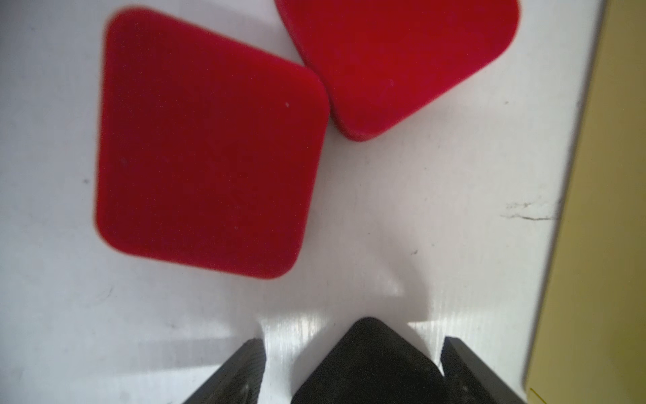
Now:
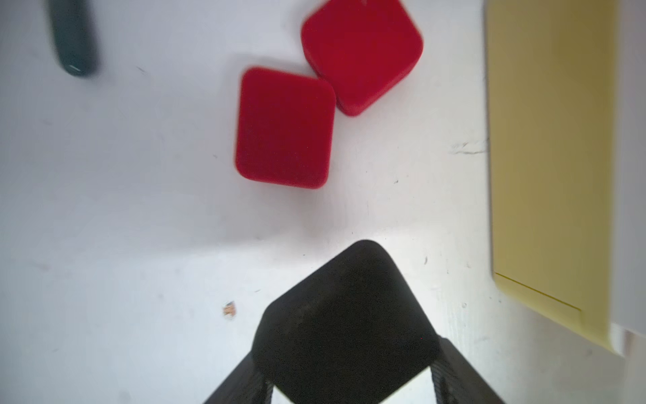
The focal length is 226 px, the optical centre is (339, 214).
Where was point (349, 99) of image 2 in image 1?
[357, 112]
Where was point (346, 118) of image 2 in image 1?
[345, 142]
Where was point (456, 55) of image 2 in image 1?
[546, 54]
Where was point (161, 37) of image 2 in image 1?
out of view
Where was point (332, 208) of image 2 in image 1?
[306, 285]
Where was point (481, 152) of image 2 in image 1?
[548, 218]
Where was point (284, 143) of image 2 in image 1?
[214, 191]
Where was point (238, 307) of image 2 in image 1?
out of view
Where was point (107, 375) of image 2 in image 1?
out of view
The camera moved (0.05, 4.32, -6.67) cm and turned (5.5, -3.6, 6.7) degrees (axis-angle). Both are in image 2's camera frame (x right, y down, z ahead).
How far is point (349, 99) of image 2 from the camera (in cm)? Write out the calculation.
In image 1: (357, 112)
Lens distortion: small, but non-square pixels can throw off triangulation
Estimated depth: about 13.8 cm
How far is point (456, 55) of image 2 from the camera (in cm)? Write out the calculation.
In image 1: (546, 54)
Lens distortion: small, but non-square pixels can throw off triangulation
Estimated depth: about 16.0 cm
